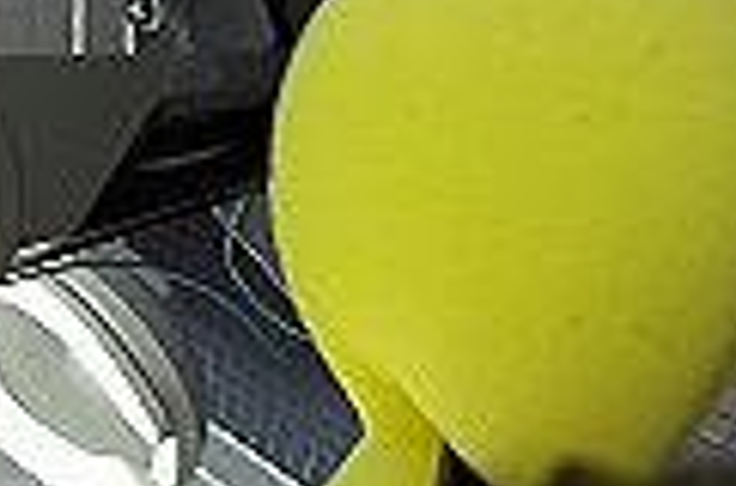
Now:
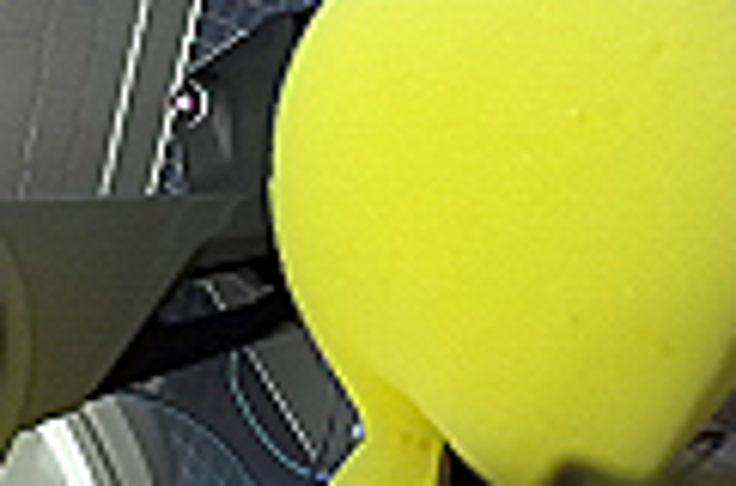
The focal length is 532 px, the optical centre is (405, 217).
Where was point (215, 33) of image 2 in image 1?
out of view
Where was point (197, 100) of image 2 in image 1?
[150, 4]
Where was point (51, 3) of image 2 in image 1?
out of view
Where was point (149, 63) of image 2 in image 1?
out of view
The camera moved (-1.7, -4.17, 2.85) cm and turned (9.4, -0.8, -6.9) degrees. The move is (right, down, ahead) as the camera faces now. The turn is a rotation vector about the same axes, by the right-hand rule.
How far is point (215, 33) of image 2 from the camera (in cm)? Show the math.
In image 1: out of view, so can't triangulate
Estimated depth ≈ 101.2 cm
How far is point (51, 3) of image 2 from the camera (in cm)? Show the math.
In image 1: out of view, so can't triangulate
Estimated depth ≈ 96.6 cm
